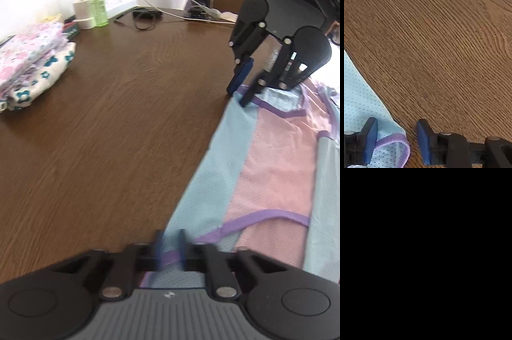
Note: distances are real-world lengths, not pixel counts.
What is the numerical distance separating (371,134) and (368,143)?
0.010 meters

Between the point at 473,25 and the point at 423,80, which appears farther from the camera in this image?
the point at 473,25

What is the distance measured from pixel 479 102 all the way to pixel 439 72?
0.043 metres

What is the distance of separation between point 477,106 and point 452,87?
0.092 ft

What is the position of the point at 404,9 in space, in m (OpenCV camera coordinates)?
(-0.022, -0.072, 0.204)

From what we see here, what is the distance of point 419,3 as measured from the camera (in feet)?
0.682

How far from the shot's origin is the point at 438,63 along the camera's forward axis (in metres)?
0.193

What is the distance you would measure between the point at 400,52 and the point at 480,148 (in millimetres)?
122

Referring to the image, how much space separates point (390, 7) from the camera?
20.3 cm

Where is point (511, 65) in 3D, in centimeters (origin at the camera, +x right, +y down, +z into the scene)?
(8.2, -1.7, 20.2)

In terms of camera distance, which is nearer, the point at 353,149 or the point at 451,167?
the point at 451,167

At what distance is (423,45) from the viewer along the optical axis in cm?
19.6

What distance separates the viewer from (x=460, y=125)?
181 millimetres

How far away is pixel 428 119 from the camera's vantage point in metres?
0.179

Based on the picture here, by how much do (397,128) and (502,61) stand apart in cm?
11.6

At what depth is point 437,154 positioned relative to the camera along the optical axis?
97 mm

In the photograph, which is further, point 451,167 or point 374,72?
point 374,72

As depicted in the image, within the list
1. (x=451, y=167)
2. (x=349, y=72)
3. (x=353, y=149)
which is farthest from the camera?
(x=349, y=72)

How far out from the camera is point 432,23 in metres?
0.203

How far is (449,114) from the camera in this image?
0.598ft

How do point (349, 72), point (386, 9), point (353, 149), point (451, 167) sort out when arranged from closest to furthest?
point (451, 167), point (353, 149), point (349, 72), point (386, 9)

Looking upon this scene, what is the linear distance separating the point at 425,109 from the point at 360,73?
6.3cm

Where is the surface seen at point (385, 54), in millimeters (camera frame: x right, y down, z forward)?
(-37, -26, 189)
